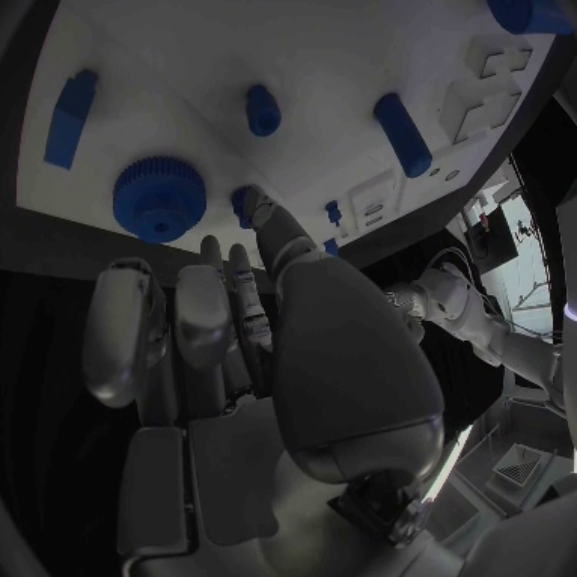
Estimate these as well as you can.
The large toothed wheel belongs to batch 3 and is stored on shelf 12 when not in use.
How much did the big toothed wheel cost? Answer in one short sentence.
I can't tell its price from the photo.
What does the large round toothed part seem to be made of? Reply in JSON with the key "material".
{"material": "plastic"}
Pick the farther one: the point at (422, 249) or the point at (139, 250).
The point at (422, 249) is the more distant one.
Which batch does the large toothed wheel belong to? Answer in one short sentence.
It belongs to batch 3.
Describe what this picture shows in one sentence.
A grey robotic hand reaches toward a pale work surface holding several blue parts, including a large toothed wheel and some cylinders, with another robot arm visible to the right.
Assess if the point at (375, 145) is at a larger distance from the camera than the point at (158, 196).
yes
